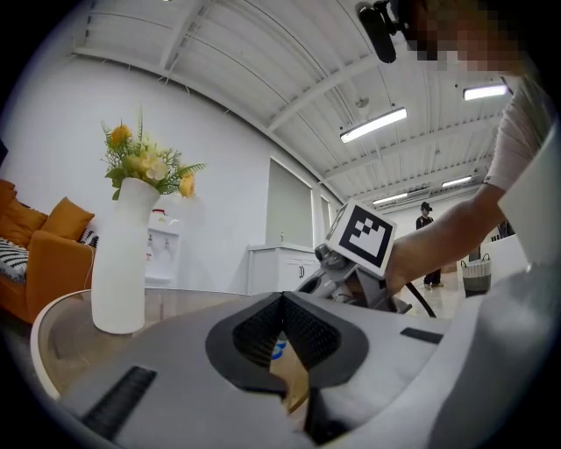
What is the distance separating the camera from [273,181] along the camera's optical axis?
2.251m

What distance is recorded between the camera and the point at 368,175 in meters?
3.303

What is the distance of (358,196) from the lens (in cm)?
425.4

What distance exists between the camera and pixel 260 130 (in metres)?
1.998

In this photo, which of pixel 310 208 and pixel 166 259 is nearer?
pixel 166 259

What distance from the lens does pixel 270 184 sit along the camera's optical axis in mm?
2184

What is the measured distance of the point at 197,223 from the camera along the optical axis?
117.8 cm

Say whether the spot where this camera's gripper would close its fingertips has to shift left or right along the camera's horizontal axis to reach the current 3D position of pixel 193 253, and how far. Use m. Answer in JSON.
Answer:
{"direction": "left", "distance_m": 0.827}

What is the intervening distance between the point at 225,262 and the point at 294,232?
1394 mm

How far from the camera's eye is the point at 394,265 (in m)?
0.129

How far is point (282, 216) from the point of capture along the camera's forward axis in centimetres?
225.6

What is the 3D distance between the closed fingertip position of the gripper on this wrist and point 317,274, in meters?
0.091

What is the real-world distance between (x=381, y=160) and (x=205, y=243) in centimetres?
369.2

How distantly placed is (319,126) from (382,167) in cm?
201.2

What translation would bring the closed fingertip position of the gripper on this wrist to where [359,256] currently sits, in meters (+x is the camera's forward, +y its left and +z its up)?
(0.008, -0.070, 0.022)

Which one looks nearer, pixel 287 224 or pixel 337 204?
pixel 287 224

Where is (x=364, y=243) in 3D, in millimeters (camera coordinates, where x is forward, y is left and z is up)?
(122, -84, -19)

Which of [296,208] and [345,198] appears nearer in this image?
[296,208]

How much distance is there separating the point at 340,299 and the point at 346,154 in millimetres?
3433

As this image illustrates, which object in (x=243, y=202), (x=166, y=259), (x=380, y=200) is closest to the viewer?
(x=166, y=259)

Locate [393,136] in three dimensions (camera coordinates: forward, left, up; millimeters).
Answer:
(1982, -2361, 1874)

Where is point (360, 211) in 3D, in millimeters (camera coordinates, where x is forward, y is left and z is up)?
(132, -87, 14)

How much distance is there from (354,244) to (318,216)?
3.226 metres

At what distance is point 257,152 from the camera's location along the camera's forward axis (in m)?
2.003

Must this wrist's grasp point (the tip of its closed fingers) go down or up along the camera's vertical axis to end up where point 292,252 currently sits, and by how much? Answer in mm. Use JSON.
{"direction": "down", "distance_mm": 225}

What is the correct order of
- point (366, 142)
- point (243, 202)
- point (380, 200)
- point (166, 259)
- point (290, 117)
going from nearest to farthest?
point (166, 259) < point (243, 202) < point (290, 117) < point (366, 142) < point (380, 200)

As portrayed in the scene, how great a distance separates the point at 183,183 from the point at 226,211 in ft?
4.292
